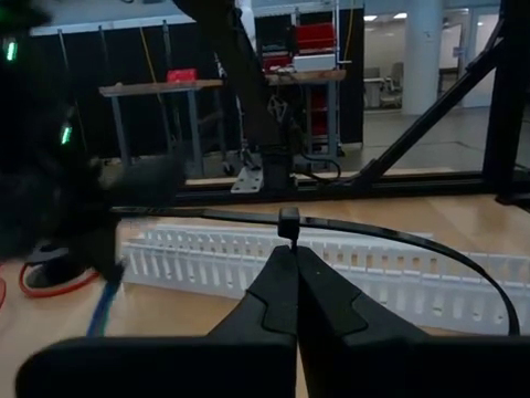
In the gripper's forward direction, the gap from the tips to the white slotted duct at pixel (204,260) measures two hundred fourteen millimetres.
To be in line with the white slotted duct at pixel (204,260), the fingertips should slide seventy millimetres to the left.
